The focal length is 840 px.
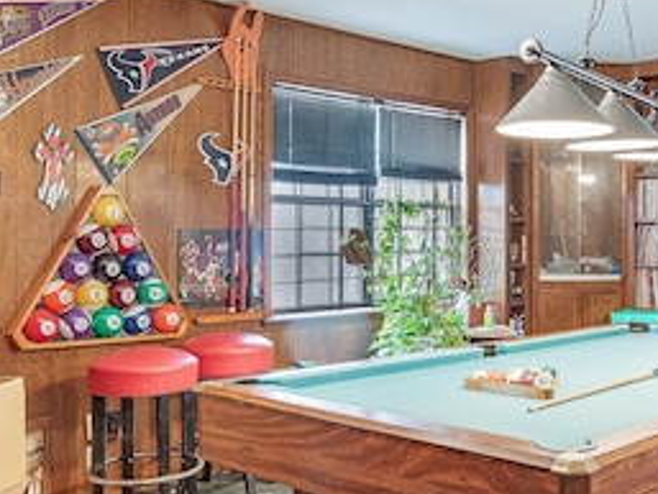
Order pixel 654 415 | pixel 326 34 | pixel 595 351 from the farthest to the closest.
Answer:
pixel 326 34 > pixel 595 351 > pixel 654 415

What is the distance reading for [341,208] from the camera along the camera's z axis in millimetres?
5084

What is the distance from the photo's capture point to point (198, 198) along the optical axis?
176 inches

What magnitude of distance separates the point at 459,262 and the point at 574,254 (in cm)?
112

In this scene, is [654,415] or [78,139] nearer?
[654,415]

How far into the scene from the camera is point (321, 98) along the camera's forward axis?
4.99m

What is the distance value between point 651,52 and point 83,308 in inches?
149

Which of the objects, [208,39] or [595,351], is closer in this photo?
[595,351]

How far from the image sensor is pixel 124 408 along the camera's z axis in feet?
12.6

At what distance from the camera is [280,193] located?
487 cm

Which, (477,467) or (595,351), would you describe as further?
(595,351)

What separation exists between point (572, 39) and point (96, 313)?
3.10m

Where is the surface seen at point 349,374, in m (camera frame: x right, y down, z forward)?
(0.08, 0.40, 2.68)

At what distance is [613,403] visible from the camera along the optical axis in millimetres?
2254

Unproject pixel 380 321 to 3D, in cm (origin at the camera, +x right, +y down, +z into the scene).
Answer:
(33, 45, 517)

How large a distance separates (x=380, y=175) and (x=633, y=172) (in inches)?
72.3

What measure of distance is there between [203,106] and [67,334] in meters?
1.30

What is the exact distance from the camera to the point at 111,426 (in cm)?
425

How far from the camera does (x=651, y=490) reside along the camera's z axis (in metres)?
1.74

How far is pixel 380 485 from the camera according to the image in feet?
6.37

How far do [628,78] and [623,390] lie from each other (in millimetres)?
3845

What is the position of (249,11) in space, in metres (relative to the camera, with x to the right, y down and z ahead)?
(-0.39, -1.24, 4.58)

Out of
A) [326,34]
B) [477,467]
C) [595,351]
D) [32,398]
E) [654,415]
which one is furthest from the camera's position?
[326,34]
